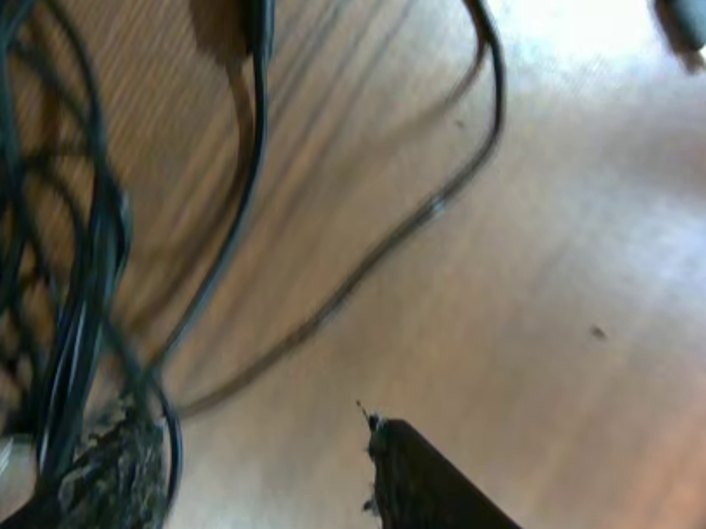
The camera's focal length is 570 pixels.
the small plug near x=699, y=23 sideways correction (centimetres; count right as positive): 16
the small plug near x=699, y=23 vertical displacement from end effector boresight, wrist camera (centimetres; count down as positive): -6
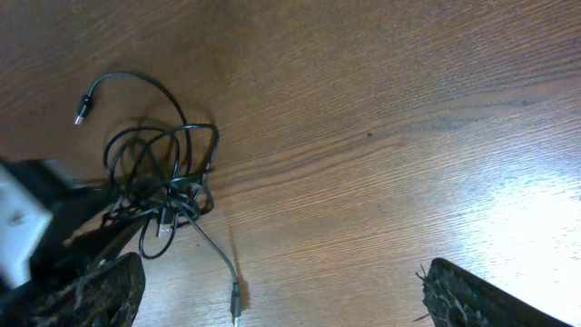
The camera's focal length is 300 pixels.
the small plug near x=83, y=108 sideways correction (centimetres; count right as positive): -21
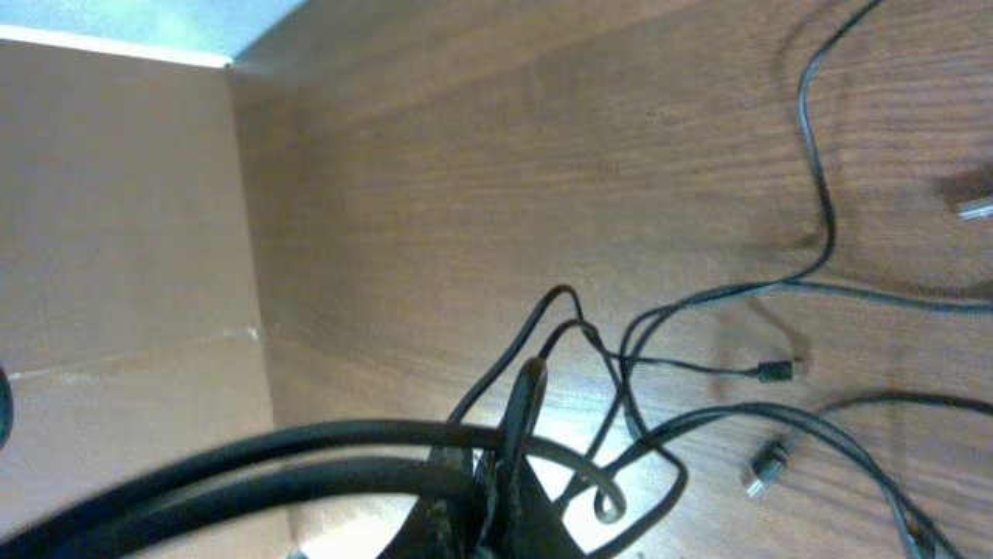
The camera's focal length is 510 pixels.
the small plug near x=767, y=465 sideways correction (centimetres; use signs: + is right): 15
